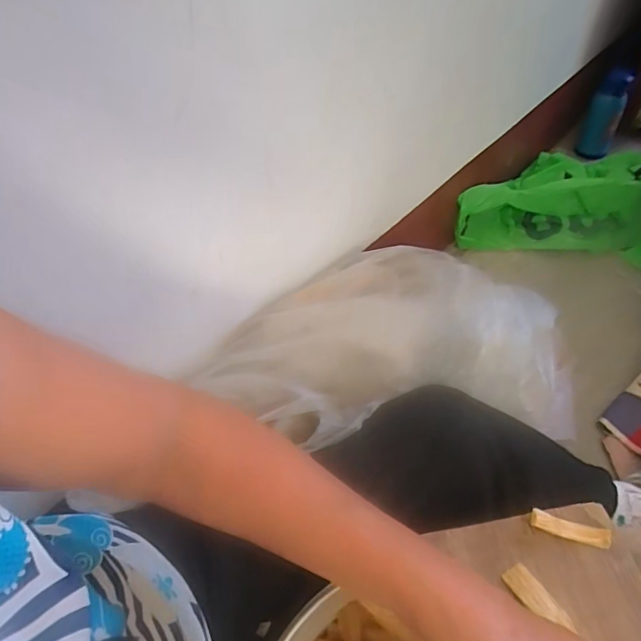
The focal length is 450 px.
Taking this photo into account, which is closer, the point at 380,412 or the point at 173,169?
the point at 173,169

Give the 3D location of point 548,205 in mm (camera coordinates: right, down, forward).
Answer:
(498, -250, 982)

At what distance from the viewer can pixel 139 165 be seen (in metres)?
0.358

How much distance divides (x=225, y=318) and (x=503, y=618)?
17.72 inches

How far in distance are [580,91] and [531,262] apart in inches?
23.34

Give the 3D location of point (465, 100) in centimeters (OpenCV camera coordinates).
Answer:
(24.8, -37.4, 77.6)

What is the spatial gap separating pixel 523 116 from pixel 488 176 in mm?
150

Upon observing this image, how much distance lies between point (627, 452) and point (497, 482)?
1.418 ft

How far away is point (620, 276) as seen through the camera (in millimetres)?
912

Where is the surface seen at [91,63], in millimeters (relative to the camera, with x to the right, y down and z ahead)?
(-126, -141, 253)

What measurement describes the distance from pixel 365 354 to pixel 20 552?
0.334 meters

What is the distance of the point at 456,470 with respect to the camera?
0.392 m

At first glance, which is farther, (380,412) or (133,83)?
(380,412)

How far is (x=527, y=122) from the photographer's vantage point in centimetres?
103.4

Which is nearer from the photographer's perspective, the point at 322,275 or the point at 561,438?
the point at 561,438

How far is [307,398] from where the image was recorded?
434 millimetres

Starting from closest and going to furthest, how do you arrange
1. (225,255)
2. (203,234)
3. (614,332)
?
1. (203,234)
2. (225,255)
3. (614,332)

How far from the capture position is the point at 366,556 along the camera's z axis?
248 millimetres

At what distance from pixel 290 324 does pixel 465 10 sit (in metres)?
0.468

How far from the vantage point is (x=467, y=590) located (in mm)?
235

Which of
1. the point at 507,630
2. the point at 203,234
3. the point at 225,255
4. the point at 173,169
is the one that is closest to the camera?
the point at 507,630

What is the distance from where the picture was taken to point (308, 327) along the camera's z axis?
0.518 m

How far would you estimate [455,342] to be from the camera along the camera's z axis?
1.546 feet
